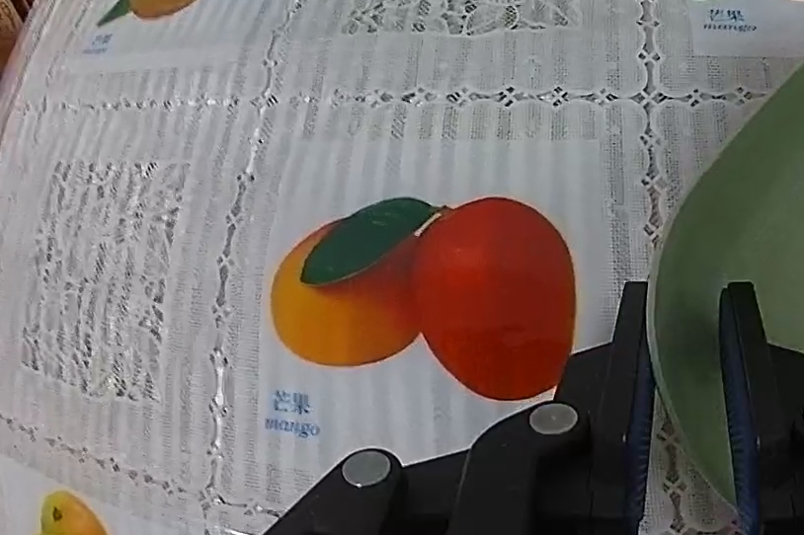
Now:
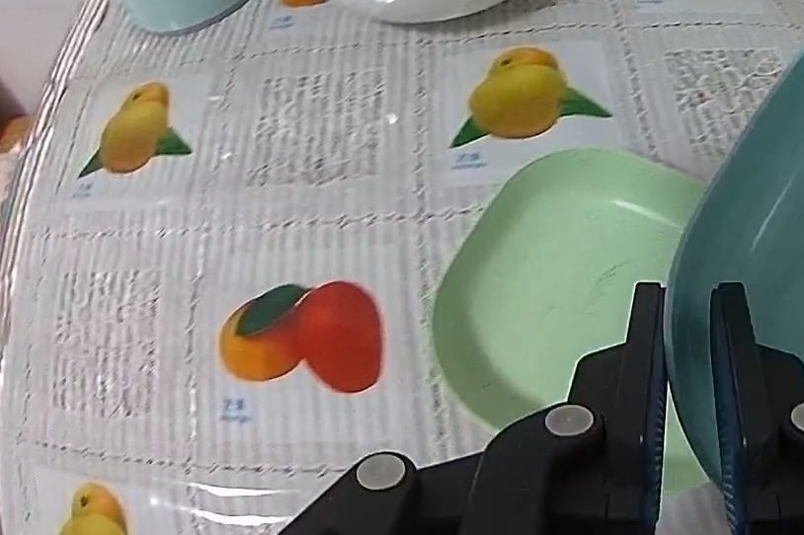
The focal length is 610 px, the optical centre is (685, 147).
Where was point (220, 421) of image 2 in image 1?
[265, 429]
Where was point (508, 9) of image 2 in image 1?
out of view
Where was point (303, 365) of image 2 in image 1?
[420, 345]
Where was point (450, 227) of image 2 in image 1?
[698, 120]
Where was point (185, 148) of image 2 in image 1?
out of view
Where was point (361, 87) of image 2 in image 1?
out of view
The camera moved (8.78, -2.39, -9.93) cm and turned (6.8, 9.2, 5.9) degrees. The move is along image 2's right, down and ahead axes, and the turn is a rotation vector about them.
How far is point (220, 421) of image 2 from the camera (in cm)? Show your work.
Match in image 1: (265, 429)
Lens distortion: too large to triangulate
Depth by eye ≈ 18.7 cm
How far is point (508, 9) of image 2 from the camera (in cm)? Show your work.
Match in image 1: out of view, so can't triangulate
Depth by eye ≈ 36.8 cm
